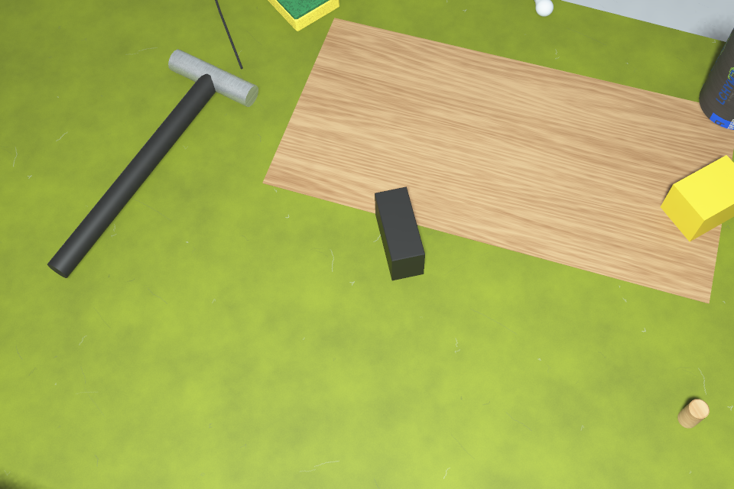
- Is the cylinder located at (x=693, y=413) less than 63 inches out from the lens?
- Yes.
- distance camera the hammer located at (x=153, y=152)
Report lengths in inches.
- 37.2 inches.
- how far away is the block located at (x=702, y=199) from the camera in this shot
Report lengths in inches.
- 34.2 inches.
- What distance separates the hammer located at (x=153, y=152) from point (x=440, y=409)? Report lengths in inches.
- 16.6 inches.
- i need the depth for the box located at (x=399, y=233)
Report lengths in inches.
- 33.9 inches.
